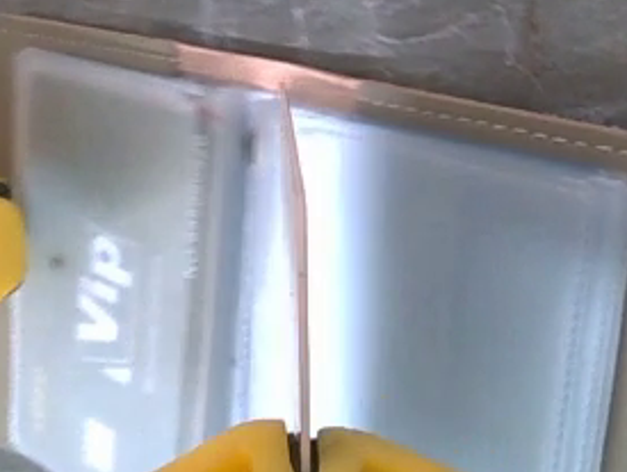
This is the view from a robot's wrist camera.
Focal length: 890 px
### Give me the depth of point x=543, y=397. (Unit: inches)
5.2 inches.

### Report the depth difference of point x=160, y=267 with respect to point x=518, y=106. (Unit: inches)
1.6 inches.

### How far off is point x=19, y=425 from whoever took this picture, in inches?
8.4 inches.

